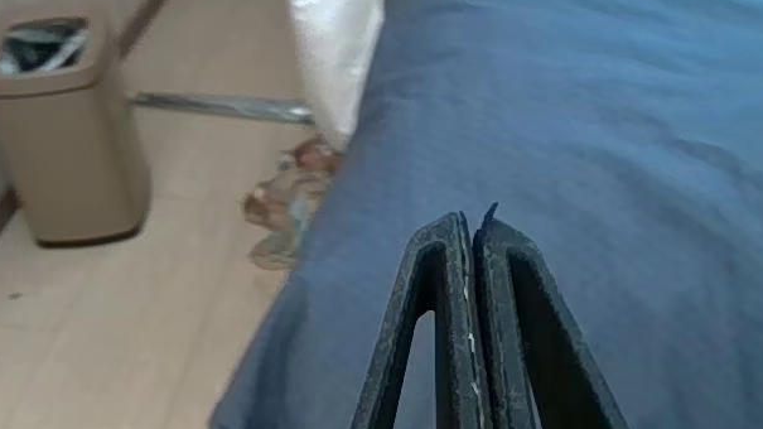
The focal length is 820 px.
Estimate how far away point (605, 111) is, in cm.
43.0
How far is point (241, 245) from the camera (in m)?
1.169
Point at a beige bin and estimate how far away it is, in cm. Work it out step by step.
Location: (57, 111)
Edge pixels: (29, 10), (89, 244)
Apparent size = √((89 - 29)² + (244 - 10)²) = 242 px
True size ≈ 32.8 cm
Depth = focal length · true size / apparent size = 820 · 32.8 / 242 = 111.1 cm
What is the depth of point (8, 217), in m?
1.210
